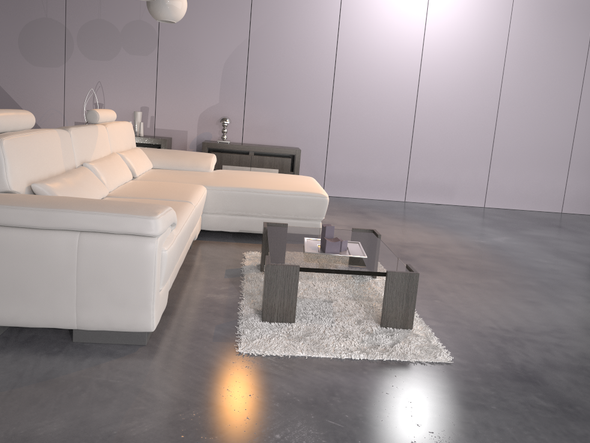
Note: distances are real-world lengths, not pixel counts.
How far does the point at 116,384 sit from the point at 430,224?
387 cm

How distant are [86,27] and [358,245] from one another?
452 centimetres

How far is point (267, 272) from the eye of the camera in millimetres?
2382

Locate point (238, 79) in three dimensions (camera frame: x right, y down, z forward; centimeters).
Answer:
(-64, -161, 598)

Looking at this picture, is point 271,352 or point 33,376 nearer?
point 33,376

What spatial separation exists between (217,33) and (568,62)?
4139 mm

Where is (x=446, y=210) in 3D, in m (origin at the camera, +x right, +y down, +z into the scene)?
(1.71, -0.12, 6.02)

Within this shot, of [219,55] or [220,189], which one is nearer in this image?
[220,189]

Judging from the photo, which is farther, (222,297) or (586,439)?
(222,297)

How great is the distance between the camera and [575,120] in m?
6.37

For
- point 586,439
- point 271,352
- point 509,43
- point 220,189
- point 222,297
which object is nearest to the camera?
point 586,439

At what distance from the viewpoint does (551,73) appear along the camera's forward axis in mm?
6226

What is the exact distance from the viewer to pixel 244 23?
586 cm

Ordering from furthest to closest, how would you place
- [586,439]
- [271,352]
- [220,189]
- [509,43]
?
[509,43] → [220,189] → [271,352] → [586,439]

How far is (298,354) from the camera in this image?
85.0 inches

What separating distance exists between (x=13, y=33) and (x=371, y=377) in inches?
221

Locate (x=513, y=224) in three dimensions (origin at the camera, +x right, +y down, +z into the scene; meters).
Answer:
(2.26, 0.03, 5.51)

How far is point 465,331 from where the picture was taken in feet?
8.36

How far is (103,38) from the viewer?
5.79 metres

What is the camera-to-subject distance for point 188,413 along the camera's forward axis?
1703 millimetres

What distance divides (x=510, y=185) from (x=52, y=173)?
5.44 meters

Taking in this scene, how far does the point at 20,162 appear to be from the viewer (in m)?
2.28

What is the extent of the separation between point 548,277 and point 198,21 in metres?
4.40
